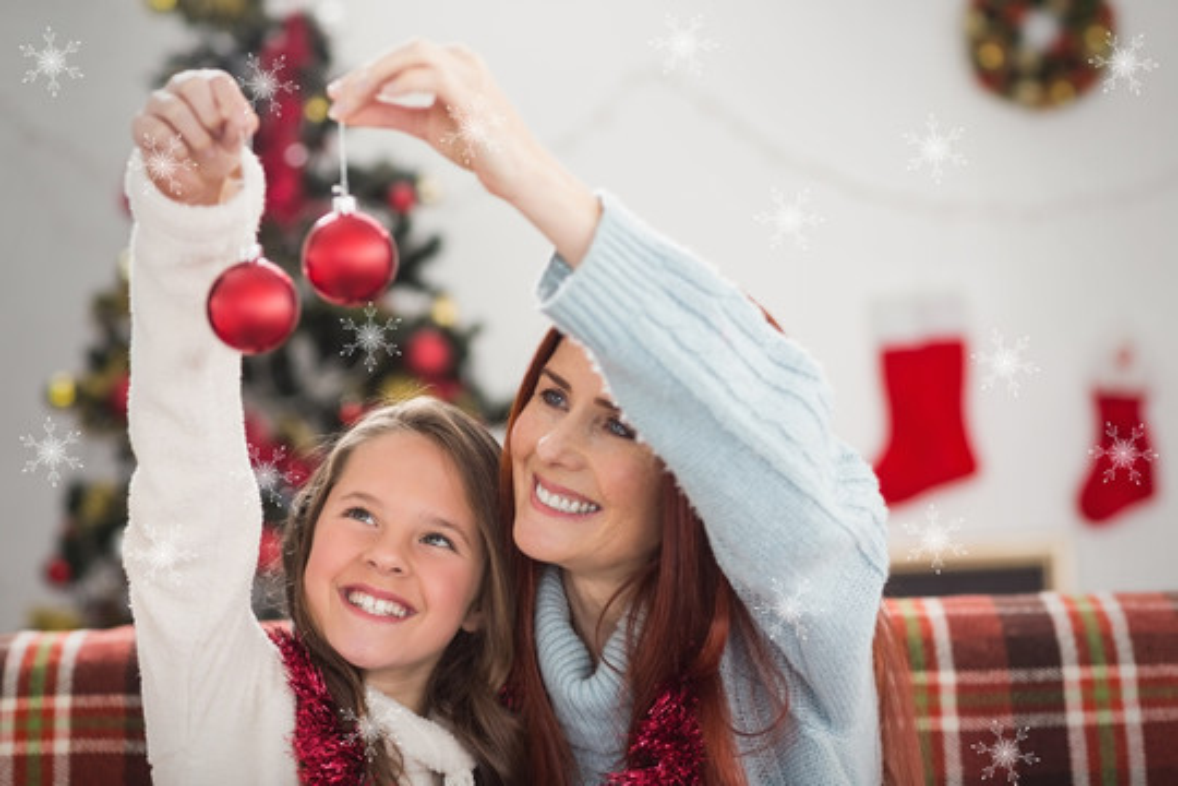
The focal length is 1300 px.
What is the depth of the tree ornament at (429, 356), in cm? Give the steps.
Endpoints: (429, 327), (429, 379)
Actual size ≈ 10.3 cm
Size in pixels = 379 - 327 = 52 px
Depth = focal length × actual size / size in pixels = 1300 × 10.3 / 52 = 257.5 cm
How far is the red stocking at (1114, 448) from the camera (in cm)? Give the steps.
Endpoints: (1127, 389), (1107, 522)
Actual size ≈ 34.6 cm
Size in pixels = √((1127 - 1107)² + (522 - 389)²) = 134 px
Depth = focal length × actual size / size in pixels = 1300 × 34.6 / 134 = 335.7 cm
